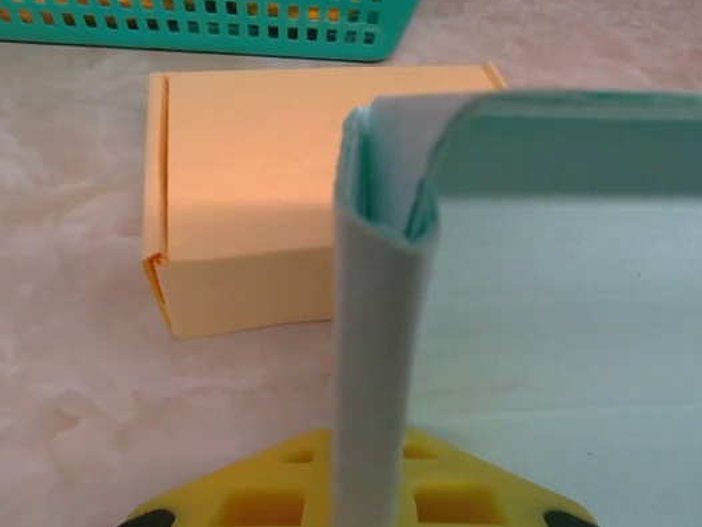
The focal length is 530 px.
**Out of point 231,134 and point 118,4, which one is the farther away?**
It's point 118,4.

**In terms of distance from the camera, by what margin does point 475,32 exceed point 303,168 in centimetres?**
16.6 centimeters farther.

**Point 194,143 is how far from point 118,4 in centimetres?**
I get 13.2 centimeters.

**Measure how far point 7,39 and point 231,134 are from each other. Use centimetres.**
The distance is about 18.3 centimeters.

